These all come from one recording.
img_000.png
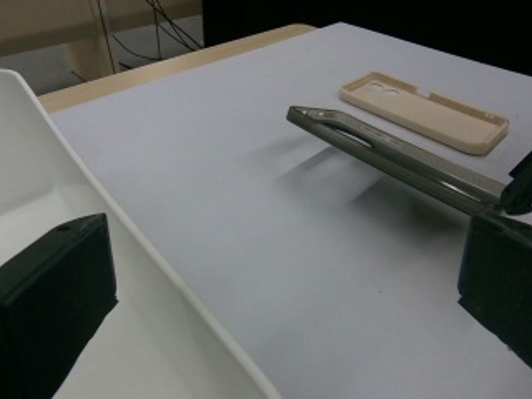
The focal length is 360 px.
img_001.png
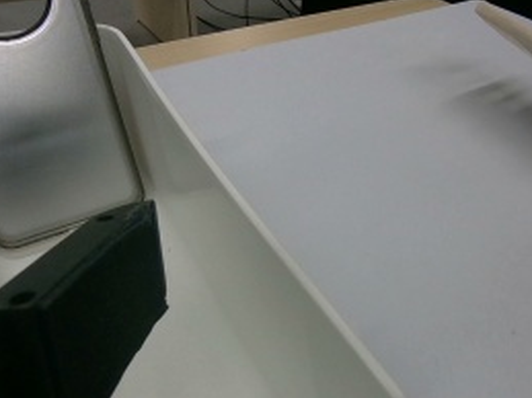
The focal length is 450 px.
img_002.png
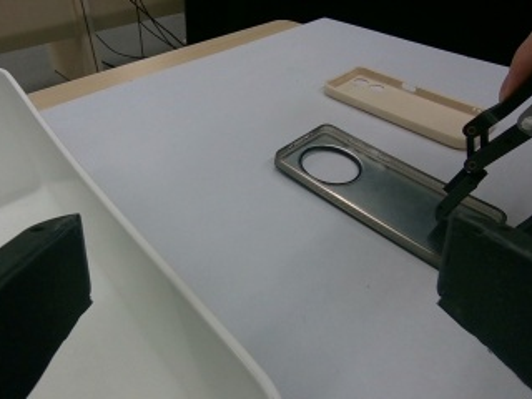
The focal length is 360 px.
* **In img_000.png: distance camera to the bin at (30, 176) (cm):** 27
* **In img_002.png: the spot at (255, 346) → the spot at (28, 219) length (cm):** 18
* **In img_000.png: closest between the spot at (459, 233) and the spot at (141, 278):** spot at (141, 278)
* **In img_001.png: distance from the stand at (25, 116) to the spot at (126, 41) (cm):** 6
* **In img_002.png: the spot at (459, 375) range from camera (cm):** 20
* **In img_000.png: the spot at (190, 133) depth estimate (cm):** 36
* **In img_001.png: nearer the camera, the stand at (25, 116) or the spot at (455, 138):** stand at (25, 116)
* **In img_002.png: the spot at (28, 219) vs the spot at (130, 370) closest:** spot at (130, 370)
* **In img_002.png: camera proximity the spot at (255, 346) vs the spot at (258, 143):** spot at (255, 346)
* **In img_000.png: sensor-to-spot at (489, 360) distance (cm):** 20
